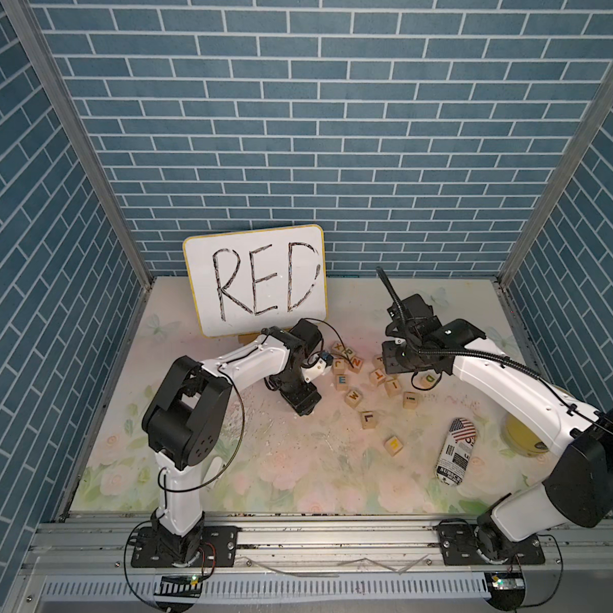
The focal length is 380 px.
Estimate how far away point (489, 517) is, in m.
0.664
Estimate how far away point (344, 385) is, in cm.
97.0
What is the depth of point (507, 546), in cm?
64.5
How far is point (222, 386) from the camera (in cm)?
50.9
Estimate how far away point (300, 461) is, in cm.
86.4
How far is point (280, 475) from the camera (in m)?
0.846
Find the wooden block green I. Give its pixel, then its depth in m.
(410, 398), 0.938 m
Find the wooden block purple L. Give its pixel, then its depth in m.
(369, 419), 0.897 m
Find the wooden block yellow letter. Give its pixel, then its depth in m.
(393, 445), 0.858 m
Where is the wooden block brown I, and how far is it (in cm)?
(393, 386), 96.0 cm
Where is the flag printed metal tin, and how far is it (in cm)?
(462, 434), 87.6 cm
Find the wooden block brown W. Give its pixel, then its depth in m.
(352, 397), 0.937 m
